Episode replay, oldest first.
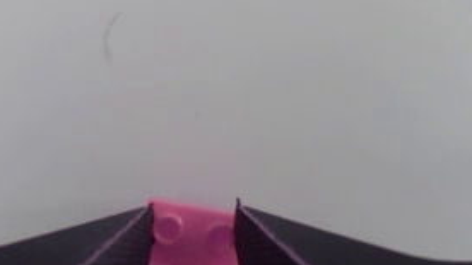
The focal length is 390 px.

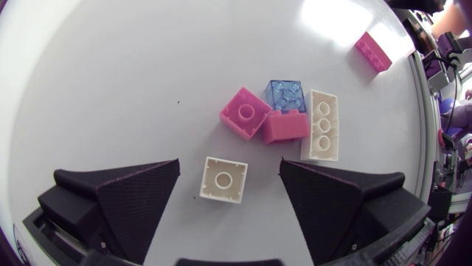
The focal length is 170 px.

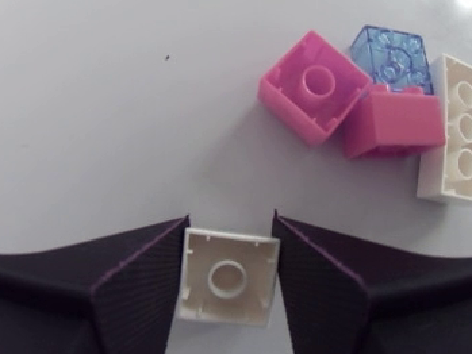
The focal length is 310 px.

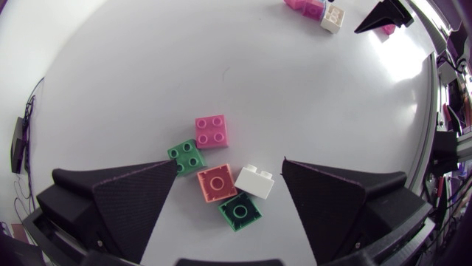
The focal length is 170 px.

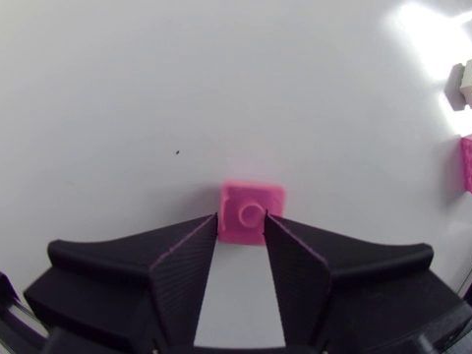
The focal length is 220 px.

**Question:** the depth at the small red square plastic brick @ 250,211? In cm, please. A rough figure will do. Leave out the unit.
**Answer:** 11

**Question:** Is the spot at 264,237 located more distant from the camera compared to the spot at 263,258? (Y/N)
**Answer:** N

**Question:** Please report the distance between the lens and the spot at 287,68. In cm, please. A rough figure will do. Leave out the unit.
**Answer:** 13

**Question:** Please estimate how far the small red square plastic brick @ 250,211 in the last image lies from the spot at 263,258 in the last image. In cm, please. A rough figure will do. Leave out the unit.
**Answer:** 5

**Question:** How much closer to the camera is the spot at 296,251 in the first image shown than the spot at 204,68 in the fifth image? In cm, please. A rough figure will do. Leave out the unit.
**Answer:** 5

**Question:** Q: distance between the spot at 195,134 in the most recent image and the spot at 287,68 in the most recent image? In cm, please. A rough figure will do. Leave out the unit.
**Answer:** 7

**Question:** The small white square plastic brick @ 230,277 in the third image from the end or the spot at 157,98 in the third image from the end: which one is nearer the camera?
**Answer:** small white square plastic brick @ 230,277 in the third image from the end

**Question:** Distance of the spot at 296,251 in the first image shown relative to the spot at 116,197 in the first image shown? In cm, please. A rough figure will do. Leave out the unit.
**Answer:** 9

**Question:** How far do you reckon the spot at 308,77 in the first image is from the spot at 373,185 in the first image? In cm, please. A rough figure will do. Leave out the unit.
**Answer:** 5

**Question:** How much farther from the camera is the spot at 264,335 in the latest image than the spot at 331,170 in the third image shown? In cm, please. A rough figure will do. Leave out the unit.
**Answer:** 2

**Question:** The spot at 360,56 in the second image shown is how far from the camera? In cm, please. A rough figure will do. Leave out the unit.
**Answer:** 18

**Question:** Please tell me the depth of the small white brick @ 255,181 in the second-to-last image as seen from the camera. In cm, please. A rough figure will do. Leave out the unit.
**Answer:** 14

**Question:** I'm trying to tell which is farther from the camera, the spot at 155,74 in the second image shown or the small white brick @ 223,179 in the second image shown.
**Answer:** spot at 155,74 in the second image shown

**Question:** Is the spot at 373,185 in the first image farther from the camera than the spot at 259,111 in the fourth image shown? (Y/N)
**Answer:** N

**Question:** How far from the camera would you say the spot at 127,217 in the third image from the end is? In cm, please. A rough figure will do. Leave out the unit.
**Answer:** 12

